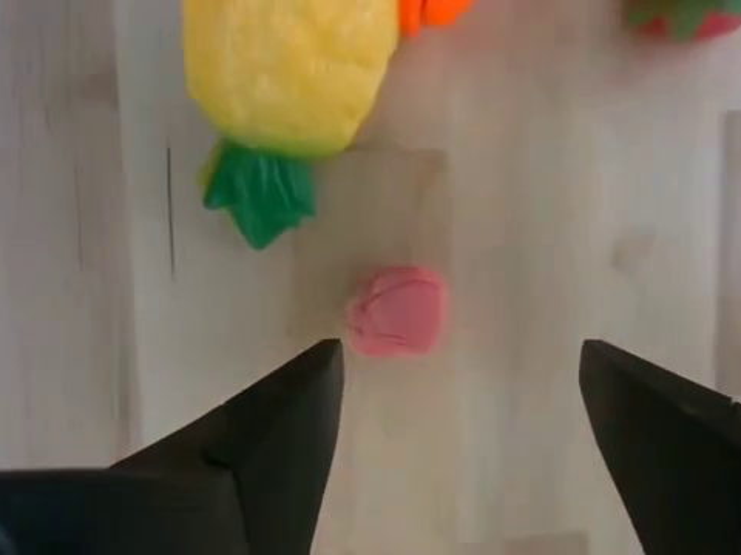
> Looking down the gripper's axis, how far ahead of the tips is the small round pink toy fruit at <397, 309> in cm? Tell me briefly.
Around 3.1 cm to go.
> Is the red strawberry within 4 cm of the gripper's line of approach? Answer yes or no.
No
> Is the small round pink toy fruit at <397, 309> on the left or right of the gripper as seen in the photo? Tell me briefly.
Left, as far as I can tell.
> From the tips of the fingers, how far forward along the approach axis is the red strawberry in cm? Tell me briefly.
Estimated 4.9 cm.
